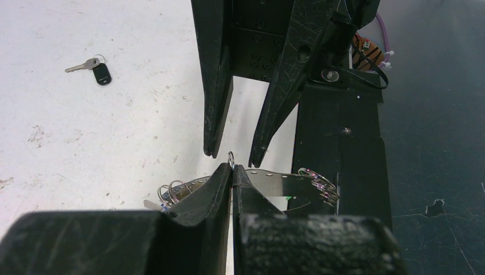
how much left or right till im lined up with the key at (91, 63)
No need to be exact.
Left: 243 mm
how much further forward from the jaw tips to the key at (91, 63)
No need to be exact.
268 mm
